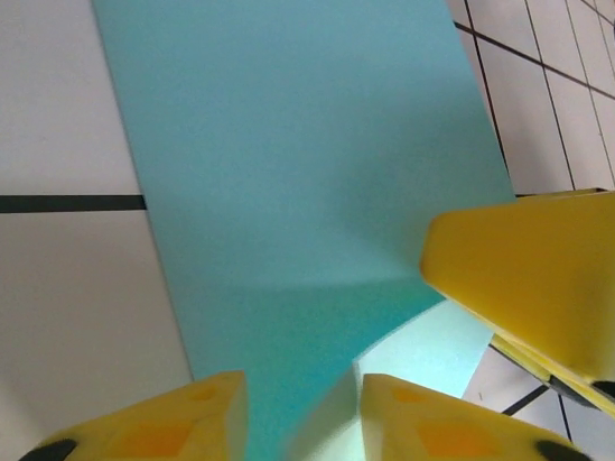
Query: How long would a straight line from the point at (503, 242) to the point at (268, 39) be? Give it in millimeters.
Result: 92 mm
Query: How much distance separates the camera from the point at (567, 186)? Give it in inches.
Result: 12.1 in
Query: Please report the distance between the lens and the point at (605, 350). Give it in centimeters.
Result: 7.2 cm
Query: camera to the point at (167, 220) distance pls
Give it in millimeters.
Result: 113 mm
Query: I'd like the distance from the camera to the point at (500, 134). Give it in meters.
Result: 0.256 m
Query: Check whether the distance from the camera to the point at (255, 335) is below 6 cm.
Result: no
